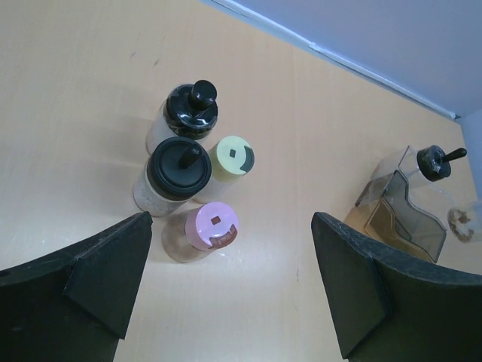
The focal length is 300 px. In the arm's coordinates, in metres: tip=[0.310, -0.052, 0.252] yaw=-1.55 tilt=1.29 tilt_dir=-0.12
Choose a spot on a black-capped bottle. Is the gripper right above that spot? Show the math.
Black-capped bottle: at (188, 113)
Spot straight below the gripper: (147, 264)
Error right in the image ≈ 0.005 m
Error up in the image ≈ 0.139 m
Image right, in the arm's axes = (cos(yaw), sin(yaw)) = (cos(-1.55), sin(-1.55)) = (0.021, -1.000)
Image up, in the arm's axes = (-sin(yaw), cos(yaw)) = (1.000, 0.021)
Move = error right × image right + error up × image up = 0.005 × (0.021, -1.000) + 0.139 × (1.000, 0.021) = (0.139, -0.002) m
New position = tip + move = (0.310, -0.052) + (0.139, -0.002) = (0.449, -0.054) m
Distance to move = √(0.139² + (-0.002)²) = 0.139 m
Lined up (within 0.02 m)? 0.139 ≥ 0.02, so no
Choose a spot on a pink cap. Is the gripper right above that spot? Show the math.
Pink cap: at (212, 224)
Spot straight below the gripper: (147, 264)
Error right in the image ≈ 0.041 m
Error up in the image ≈ 0.030 m
Image right, in the arm's axes = (cos(yaw), sin(yaw)) = (cos(-1.55), sin(-1.55)) = (0.021, -1.000)
Image up, in the arm's axes = (-sin(yaw), cos(yaw)) = (1.000, 0.021)
Move = error right × image right + error up × image up = 0.041 × (0.021, -1.000) + 0.030 × (1.000, 0.021) = (0.031, -0.040) m
New position = tip + move = (0.310, -0.052) + (0.031, -0.040) = (0.341, -0.092) m
Distance to move = √(0.031² + (-0.040)²) = 0.051 m
Lined up (within 0.02 m)? 0.051 ≥ 0.02, so no
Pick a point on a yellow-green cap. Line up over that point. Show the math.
Yellow-green cap: at (231, 156)
Spot straight below the gripper: (147, 264)
Error right in the image ≈ 0.058 m
Error up in the image ≈ 0.107 m
Image right, in the arm's axes = (cos(yaw), sin(yaw)) = (cos(-1.55), sin(-1.55)) = (0.021, -1.000)
Image up, in the arm's axes = (-sin(yaw), cos(yaw)) = (1.000, 0.021)
Move = error right × image right + error up × image up = 0.058 × (0.021, -1.000) + 0.107 × (1.000, 0.021) = (0.108, -0.056) m
New position = tip + move = (0.310, -0.052) + (0.108, -0.056) = (0.418, -0.108) m
Distance to move = √(0.108² + (-0.056)²) = 0.122 m
Lined up already (within 0.02 m)? 0.122 ≥ 0.02, so no
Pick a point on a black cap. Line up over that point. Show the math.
Black cap: at (179, 164)
Spot straight below the gripper: (147, 264)
Error right in the image ≈ 0.002 m
Error up in the image ≈ 0.083 m
Image right, in the arm's axes = (cos(yaw), sin(yaw)) = (cos(-1.55), sin(-1.55)) = (0.021, -1.000)
Image up, in the arm's axes = (-sin(yaw), cos(yaw)) = (1.000, 0.021)
Move = error right × image right + error up × image up = 0.002 × (0.021, -1.000) + 0.083 × (1.000, 0.021) = (0.083, 0.000) m
New position = tip + move = (0.310, -0.052) + (0.083, 0.000) = (0.393, -0.052) m
Distance to move = √(0.083² + 0.000²) = 0.083 m
Lined up already (within 0.02 m)? 0.083 ≥ 0.02, so no
